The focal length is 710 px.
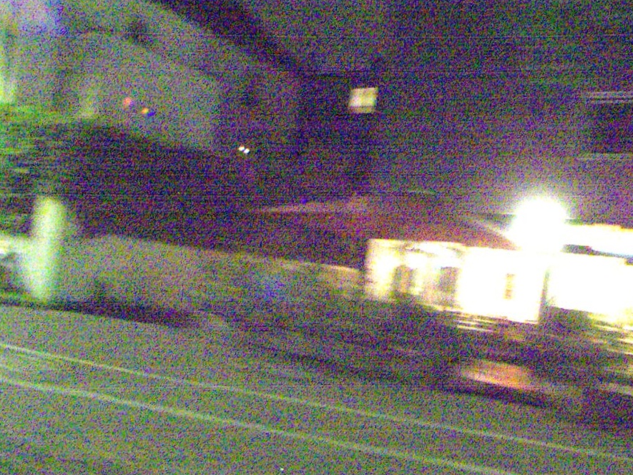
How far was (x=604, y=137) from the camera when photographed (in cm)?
1655

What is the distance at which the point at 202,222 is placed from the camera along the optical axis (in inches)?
650

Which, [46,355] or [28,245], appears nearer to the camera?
[46,355]

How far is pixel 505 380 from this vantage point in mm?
11378

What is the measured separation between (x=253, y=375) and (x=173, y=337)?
130 inches

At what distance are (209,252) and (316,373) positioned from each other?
23.2 ft

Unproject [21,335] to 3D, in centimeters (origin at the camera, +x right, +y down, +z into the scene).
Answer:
(-386, 127, 994)

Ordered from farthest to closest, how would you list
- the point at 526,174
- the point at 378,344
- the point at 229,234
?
the point at 229,234
the point at 526,174
the point at 378,344

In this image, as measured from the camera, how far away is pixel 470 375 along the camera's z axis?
10232mm

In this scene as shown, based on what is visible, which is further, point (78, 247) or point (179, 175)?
point (179, 175)

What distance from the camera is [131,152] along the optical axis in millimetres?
14988

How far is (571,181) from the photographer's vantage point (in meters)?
14.3

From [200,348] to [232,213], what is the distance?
6.36 meters

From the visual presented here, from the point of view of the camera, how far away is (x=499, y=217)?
49.9 feet

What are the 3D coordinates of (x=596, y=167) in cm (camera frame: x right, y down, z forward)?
(577, -141, 1402)

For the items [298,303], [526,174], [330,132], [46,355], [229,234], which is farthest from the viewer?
[330,132]

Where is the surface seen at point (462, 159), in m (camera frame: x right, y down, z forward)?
(3.36, -1.70, 15.95)

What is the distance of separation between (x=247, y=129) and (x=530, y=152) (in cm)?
1130

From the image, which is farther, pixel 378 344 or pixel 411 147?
pixel 411 147

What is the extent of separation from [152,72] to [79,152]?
224 inches

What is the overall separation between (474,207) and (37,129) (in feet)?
29.4

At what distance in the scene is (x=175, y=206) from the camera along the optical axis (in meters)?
15.8

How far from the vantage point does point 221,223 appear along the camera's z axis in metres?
16.9
